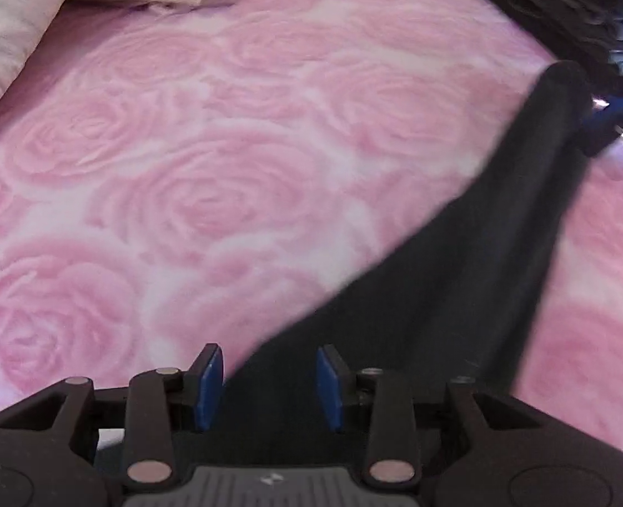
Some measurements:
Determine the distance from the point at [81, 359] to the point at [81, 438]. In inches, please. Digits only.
4.2
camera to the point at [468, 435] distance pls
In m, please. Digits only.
0.072
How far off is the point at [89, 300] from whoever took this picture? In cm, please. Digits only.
17.9
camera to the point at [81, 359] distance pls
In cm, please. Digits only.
16.2
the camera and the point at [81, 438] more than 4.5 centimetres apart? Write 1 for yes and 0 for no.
1
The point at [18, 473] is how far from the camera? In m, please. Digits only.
0.049
